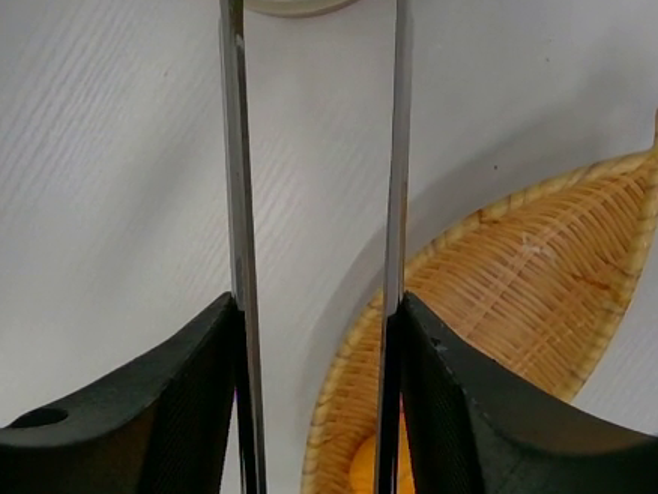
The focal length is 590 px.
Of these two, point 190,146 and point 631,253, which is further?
point 190,146

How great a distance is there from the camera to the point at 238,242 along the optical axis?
0.298 m

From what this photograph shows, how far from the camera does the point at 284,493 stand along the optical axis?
1.115ft

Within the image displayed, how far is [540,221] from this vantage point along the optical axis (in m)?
0.271

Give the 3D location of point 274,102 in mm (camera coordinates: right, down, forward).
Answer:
(-26, -69, 278)

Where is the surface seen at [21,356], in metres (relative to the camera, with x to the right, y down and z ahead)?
(-0.167, 0.060, 0.322)

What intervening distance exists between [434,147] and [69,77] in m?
0.179

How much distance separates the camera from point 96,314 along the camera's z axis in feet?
1.026

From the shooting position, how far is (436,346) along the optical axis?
0.106m

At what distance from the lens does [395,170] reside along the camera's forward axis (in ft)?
0.936

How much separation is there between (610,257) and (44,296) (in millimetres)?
281

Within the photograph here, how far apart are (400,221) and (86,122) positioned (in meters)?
0.161

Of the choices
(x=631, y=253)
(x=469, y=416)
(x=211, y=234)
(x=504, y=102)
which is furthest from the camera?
(x=211, y=234)

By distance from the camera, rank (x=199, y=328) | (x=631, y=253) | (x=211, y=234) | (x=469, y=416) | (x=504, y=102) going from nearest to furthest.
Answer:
(x=469, y=416) < (x=199, y=328) < (x=631, y=253) < (x=504, y=102) < (x=211, y=234)

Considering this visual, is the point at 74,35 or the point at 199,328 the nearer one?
the point at 199,328

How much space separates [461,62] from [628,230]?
105mm

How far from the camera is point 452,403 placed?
0.084m

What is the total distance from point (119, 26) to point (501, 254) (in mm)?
212

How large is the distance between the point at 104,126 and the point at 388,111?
0.138 m

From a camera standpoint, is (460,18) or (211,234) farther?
(211,234)

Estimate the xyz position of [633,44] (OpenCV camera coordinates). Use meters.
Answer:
(0.140, -0.093, 0.264)

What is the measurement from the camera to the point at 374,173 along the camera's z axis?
0.286 meters

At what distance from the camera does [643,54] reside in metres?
0.265
